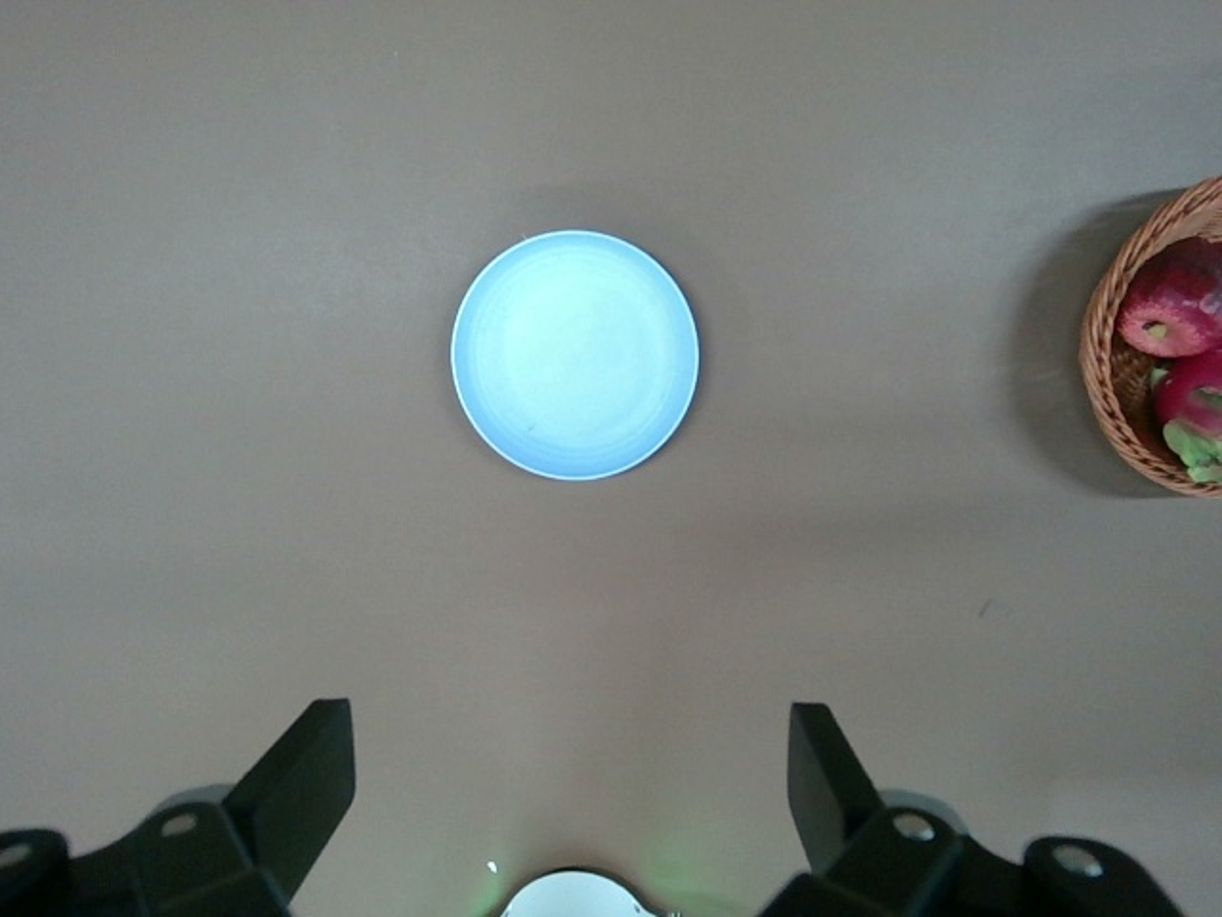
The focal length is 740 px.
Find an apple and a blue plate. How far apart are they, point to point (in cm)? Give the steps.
Apple: at (1167, 312), depth ≈ 50.8 cm
Blue plate: at (575, 352), depth ≈ 60.9 cm
Difference across the image ≈ 41.5 cm
Depth difference = 60.9 - 50.8 = 10.1 cm
Distance = √(difference across the image² + depth difference²) = √(41.5² + 10.1²) = 42.7 cm
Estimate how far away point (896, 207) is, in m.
0.586
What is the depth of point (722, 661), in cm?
65.8
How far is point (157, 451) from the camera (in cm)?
63.3
